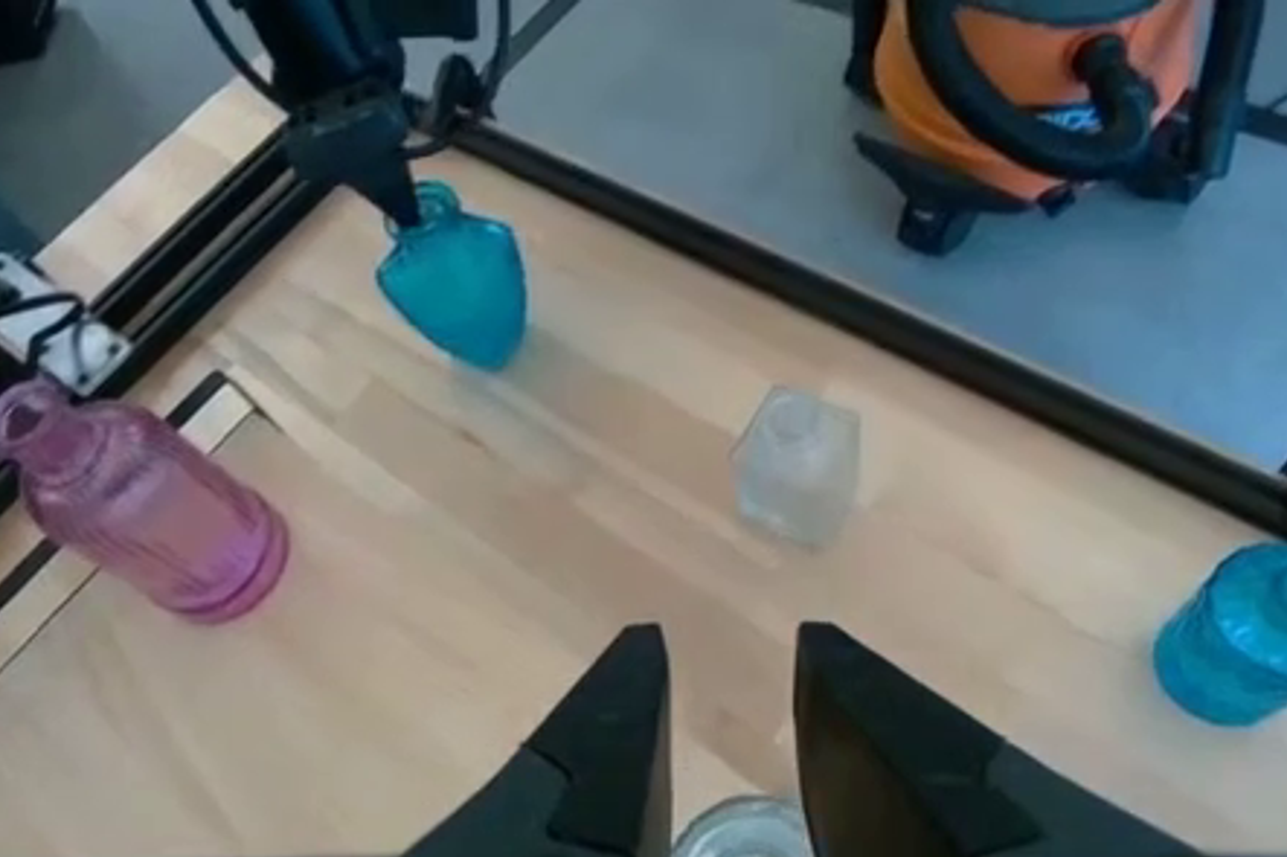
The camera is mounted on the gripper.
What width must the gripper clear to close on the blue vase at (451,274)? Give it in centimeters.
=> ~10.4cm
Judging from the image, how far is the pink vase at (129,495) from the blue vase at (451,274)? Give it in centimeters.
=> ~27.5cm
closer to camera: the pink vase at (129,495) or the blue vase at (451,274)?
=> The pink vase
